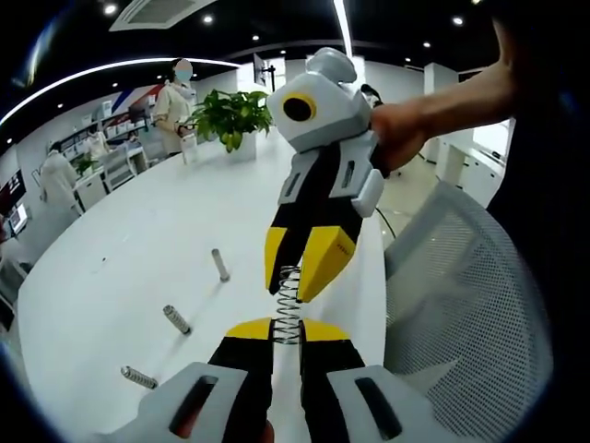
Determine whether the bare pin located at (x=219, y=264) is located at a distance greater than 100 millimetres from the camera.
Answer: Yep
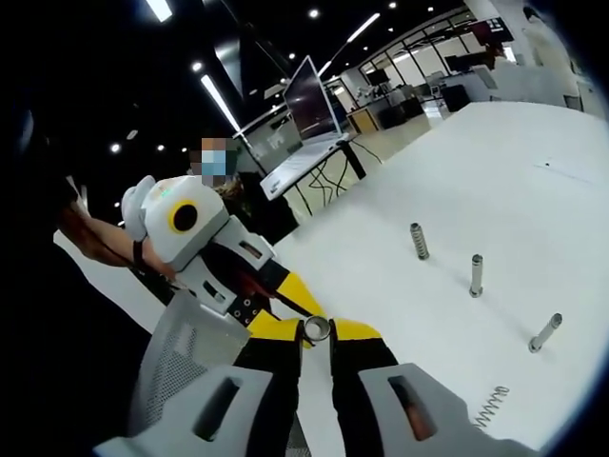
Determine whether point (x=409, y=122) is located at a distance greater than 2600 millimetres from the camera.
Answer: Yep
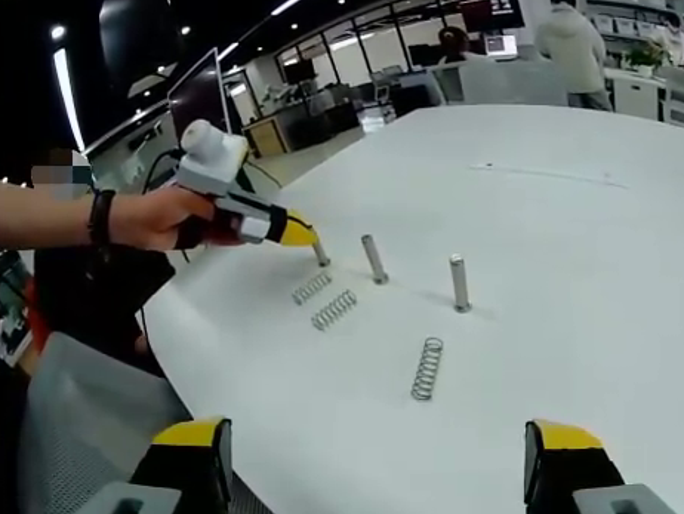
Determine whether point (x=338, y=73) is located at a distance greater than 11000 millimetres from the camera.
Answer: Nope
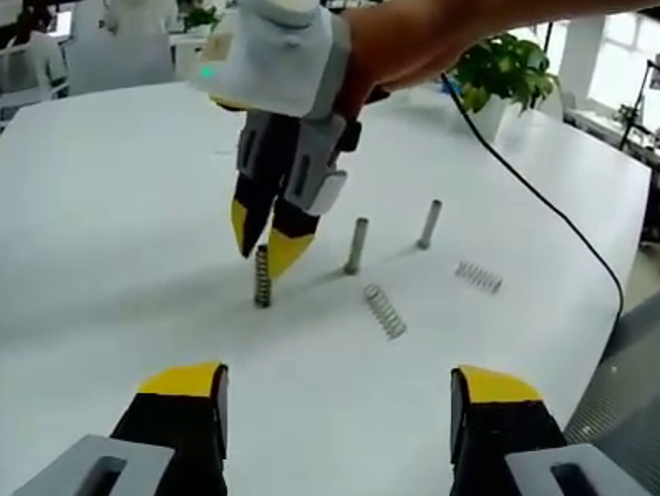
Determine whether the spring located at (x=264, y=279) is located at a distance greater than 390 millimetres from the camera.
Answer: Nope
